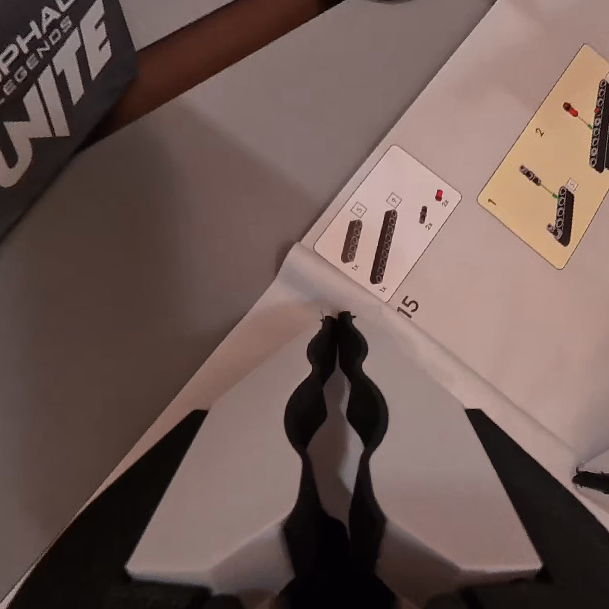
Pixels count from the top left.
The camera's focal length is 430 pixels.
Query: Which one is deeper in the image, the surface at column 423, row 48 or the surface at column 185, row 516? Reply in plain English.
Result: That would be the surface at column 423, row 48.
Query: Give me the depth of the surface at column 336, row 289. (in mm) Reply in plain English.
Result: About 151 millimetres from the camera.
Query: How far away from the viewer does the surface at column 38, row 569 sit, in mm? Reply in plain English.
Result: It's about 63 millimetres away.
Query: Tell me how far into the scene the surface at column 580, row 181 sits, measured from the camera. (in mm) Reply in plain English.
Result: 182 millimetres.
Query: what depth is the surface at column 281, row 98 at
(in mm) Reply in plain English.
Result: Maybe 178 millimetres.
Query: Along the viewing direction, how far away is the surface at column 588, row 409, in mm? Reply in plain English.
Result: Estimated at 152 millimetres.
